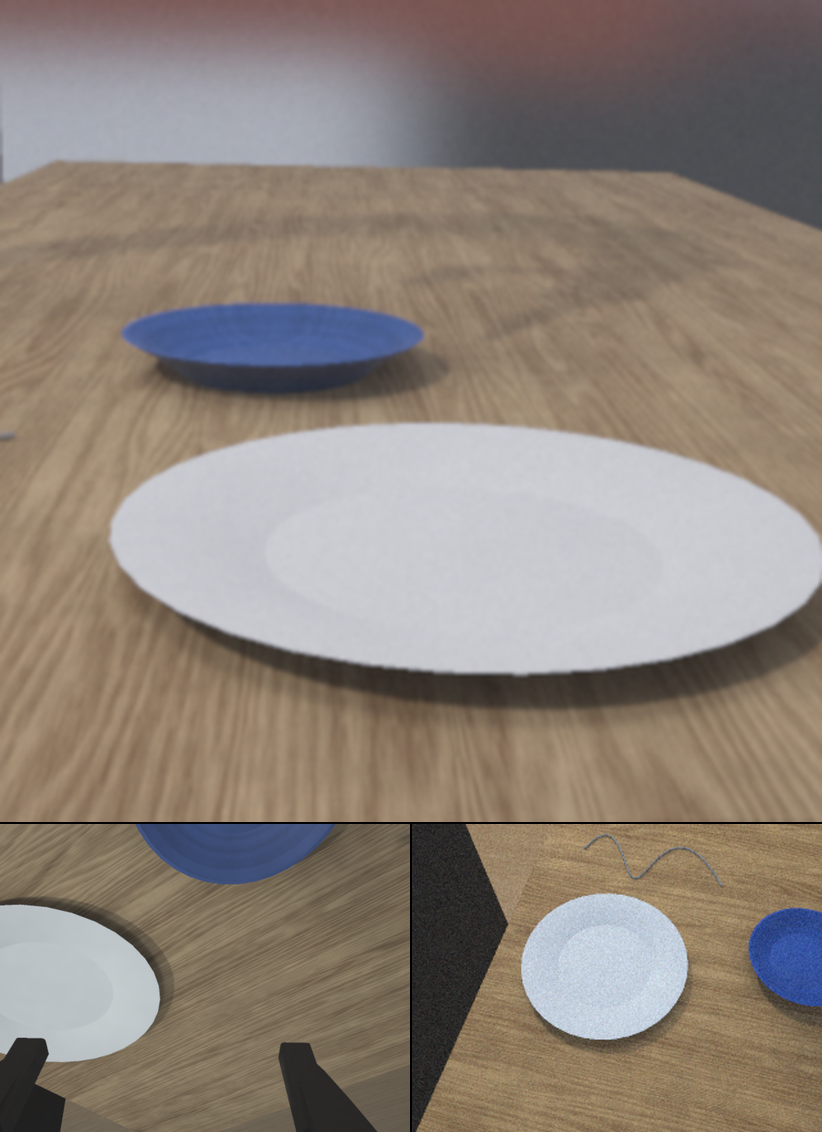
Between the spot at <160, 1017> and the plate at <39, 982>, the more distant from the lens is the spot at <160, 1017>.
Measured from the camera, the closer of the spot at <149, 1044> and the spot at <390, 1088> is the spot at <149, 1044>.
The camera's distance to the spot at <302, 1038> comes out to 53.9 cm.
